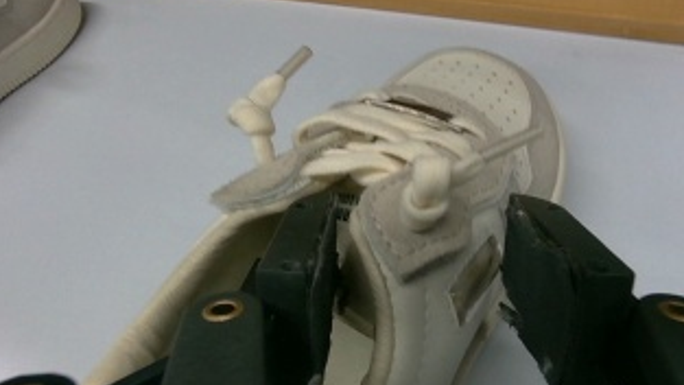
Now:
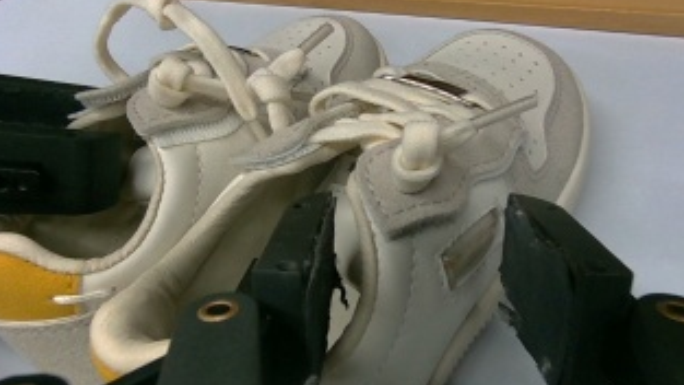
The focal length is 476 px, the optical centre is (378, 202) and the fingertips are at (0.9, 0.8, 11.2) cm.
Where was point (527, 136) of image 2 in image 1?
[280, 102]
